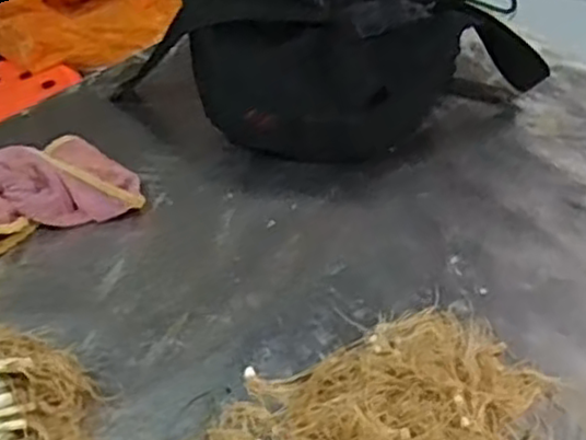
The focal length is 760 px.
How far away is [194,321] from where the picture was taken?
554 millimetres

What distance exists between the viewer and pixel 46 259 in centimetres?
59.3

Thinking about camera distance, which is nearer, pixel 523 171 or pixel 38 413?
pixel 38 413

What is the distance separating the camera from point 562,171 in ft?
2.12

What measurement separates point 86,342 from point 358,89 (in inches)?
11.65

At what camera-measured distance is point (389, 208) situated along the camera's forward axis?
624mm

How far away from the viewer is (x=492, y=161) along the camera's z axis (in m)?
0.66

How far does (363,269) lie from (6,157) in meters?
0.29

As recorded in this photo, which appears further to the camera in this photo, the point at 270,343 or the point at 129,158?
the point at 129,158

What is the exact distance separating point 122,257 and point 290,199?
0.14 m

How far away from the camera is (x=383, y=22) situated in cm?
66.6

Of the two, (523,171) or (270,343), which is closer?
(270,343)

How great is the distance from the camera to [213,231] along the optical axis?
61.2cm

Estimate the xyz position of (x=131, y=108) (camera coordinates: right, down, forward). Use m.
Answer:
(-0.152, -0.104, 0.729)

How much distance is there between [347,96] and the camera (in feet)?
2.11

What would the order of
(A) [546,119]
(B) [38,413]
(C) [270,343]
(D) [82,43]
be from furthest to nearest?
(D) [82,43] > (A) [546,119] > (C) [270,343] > (B) [38,413]

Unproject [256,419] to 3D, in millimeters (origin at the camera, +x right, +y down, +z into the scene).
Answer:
(-24, 130, 491)

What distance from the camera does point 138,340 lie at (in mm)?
543

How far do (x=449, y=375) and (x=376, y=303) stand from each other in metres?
0.09

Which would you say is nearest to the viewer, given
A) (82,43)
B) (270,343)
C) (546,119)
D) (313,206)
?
(270,343)

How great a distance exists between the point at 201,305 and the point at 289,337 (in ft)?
0.23

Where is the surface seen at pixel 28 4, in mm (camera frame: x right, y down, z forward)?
(-396, -322, 1174)

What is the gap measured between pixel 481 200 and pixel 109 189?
11.93 inches
